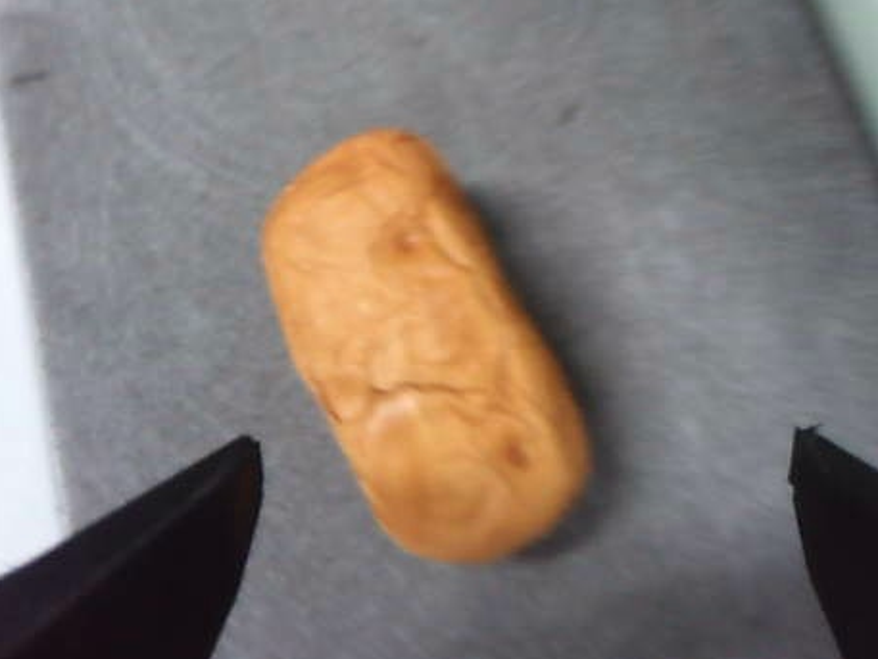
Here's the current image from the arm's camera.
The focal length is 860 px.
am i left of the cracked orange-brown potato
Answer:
No
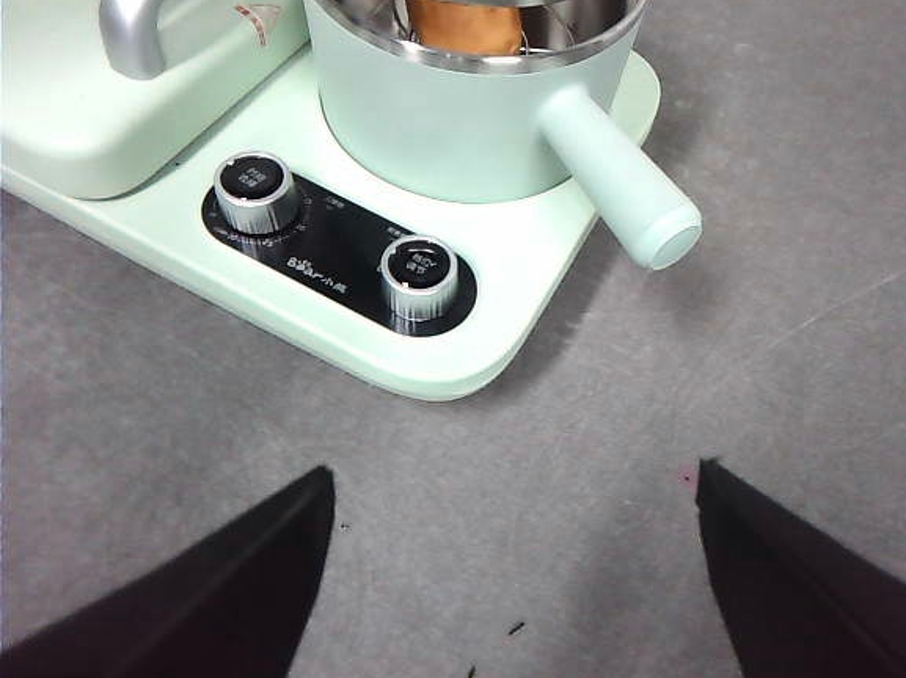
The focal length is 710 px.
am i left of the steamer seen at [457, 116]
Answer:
No
